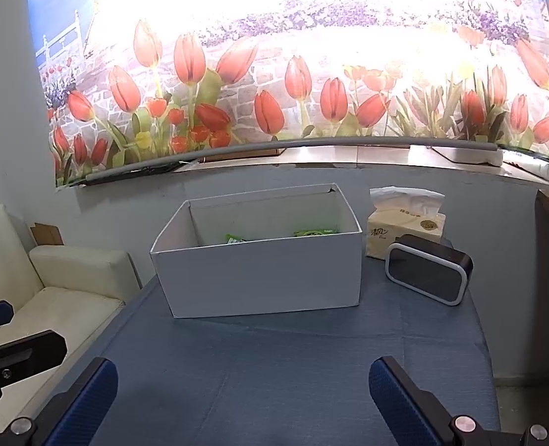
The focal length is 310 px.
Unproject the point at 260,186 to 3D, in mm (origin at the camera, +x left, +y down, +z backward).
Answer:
(34, -89, -748)

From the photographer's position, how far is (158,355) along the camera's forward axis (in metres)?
0.368

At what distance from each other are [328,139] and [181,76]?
14.37 inches

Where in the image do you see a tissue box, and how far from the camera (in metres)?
(405, 227), 0.473 metres

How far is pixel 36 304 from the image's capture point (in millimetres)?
946

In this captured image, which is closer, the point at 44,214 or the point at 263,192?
the point at 263,192

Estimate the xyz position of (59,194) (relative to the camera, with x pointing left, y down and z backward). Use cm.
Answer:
(82.6, -14.4, -97.7)

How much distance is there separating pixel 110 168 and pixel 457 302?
2.858 feet

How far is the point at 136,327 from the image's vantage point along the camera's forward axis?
423 mm

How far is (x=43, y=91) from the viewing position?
2.422 ft

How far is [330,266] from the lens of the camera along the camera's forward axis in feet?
1.299

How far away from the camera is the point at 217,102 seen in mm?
653

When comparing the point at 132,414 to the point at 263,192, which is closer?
the point at 132,414

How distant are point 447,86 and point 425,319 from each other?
49.0cm

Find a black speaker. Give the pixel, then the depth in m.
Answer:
[427, 272], 0.410 m

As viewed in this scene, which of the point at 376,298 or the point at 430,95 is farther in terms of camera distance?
the point at 430,95

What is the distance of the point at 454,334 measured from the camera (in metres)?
0.343

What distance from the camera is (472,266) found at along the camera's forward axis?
38.6cm

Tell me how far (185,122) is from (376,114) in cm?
43.6
